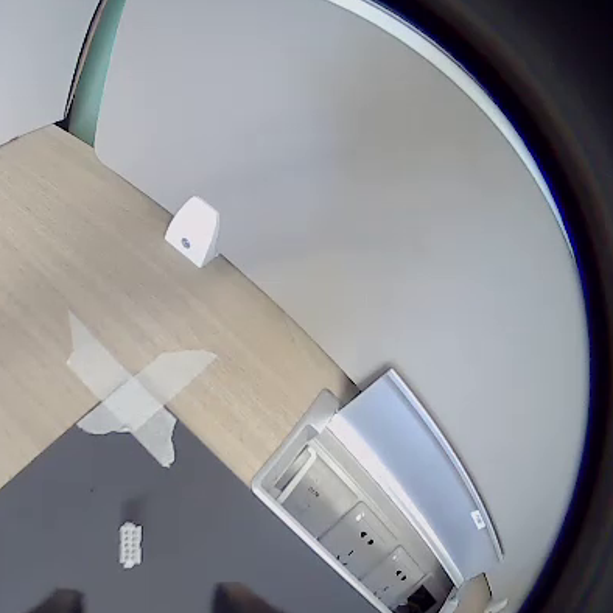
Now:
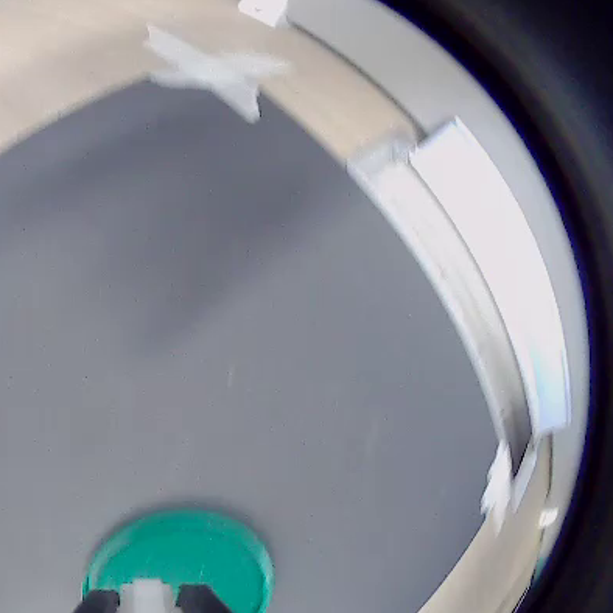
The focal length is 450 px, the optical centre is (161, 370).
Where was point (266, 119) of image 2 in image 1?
[181, 454]
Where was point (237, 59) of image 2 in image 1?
[157, 371]
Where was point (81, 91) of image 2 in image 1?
[23, 447]
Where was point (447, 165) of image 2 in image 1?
[367, 419]
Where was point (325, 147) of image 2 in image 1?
[235, 471]
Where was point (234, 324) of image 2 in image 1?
out of view
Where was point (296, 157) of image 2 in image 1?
[206, 497]
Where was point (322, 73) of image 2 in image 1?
[245, 349]
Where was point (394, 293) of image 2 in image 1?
[285, 581]
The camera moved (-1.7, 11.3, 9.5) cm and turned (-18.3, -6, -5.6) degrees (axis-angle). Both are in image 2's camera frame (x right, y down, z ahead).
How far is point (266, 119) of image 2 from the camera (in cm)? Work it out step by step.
Match in image 1: (181, 454)
Lens distortion: too large to triangulate
Depth by eye ~ 20.5 cm
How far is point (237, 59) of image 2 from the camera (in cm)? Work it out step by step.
Match in image 1: (157, 371)
Lens distortion: too large to triangulate
Depth by eye ~ 21.1 cm
